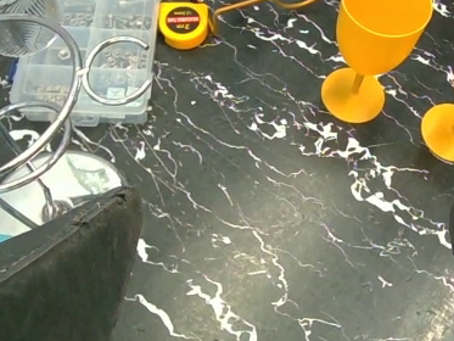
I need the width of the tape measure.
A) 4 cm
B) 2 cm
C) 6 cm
C) 6 cm
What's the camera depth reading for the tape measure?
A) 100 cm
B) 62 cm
B) 62 cm
